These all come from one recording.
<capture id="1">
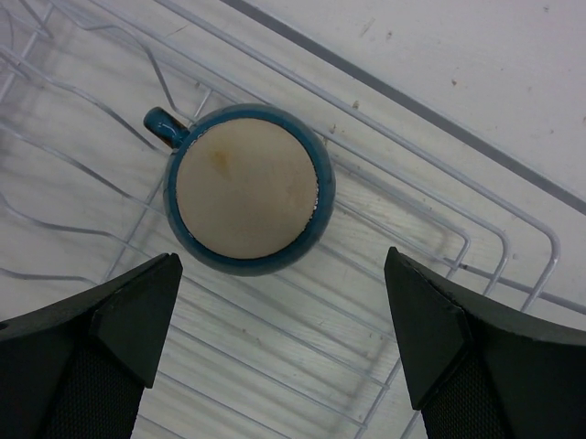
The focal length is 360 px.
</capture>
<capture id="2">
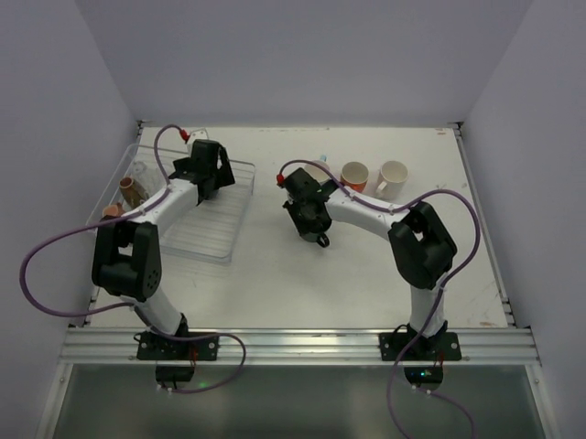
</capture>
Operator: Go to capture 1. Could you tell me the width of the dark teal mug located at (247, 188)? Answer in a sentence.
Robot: Measured across, the dark teal mug located at (247, 188) comes to 3.0 in.
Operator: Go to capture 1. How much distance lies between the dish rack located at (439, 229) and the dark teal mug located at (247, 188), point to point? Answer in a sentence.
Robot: A straight line from the dish rack located at (439, 229) to the dark teal mug located at (247, 188) would be 5.9 in long.
